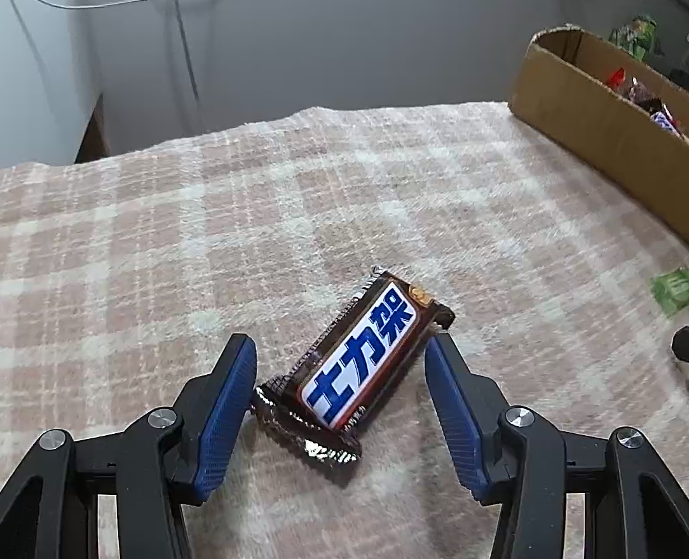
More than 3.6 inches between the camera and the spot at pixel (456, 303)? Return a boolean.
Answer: True
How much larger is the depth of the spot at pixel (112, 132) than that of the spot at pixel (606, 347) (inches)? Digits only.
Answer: 16
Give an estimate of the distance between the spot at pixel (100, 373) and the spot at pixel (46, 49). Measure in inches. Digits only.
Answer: 15
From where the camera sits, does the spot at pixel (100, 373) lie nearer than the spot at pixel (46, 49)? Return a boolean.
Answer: True
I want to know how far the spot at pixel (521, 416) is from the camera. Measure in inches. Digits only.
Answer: 3
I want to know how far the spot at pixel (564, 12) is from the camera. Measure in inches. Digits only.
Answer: 23
